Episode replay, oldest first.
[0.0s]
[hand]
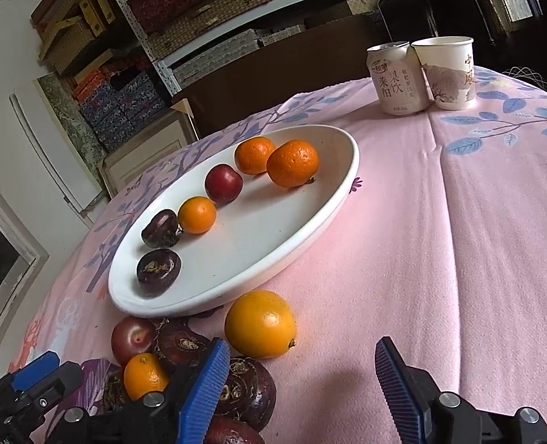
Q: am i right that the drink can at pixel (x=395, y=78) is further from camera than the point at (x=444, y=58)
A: Yes
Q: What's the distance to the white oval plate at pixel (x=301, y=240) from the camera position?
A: 0.158 m
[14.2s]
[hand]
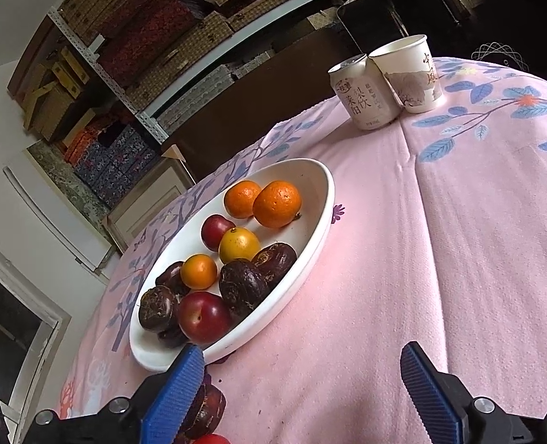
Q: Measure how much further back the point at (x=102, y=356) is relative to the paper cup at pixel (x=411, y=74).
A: 0.103 m
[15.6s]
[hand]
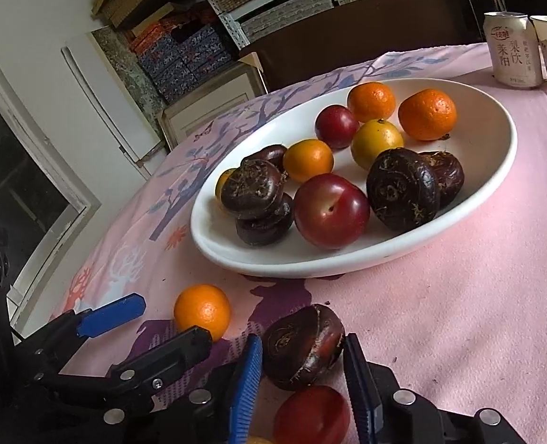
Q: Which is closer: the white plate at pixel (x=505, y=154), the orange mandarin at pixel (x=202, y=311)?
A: The white plate
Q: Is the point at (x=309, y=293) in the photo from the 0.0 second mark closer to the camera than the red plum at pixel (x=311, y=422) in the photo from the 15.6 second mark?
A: No
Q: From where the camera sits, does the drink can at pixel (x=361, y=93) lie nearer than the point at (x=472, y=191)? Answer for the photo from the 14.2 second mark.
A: No
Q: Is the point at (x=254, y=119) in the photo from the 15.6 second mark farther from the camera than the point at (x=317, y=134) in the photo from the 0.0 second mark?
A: Yes
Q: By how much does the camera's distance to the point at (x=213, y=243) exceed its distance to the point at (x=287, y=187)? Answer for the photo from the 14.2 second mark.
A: 0.045 m
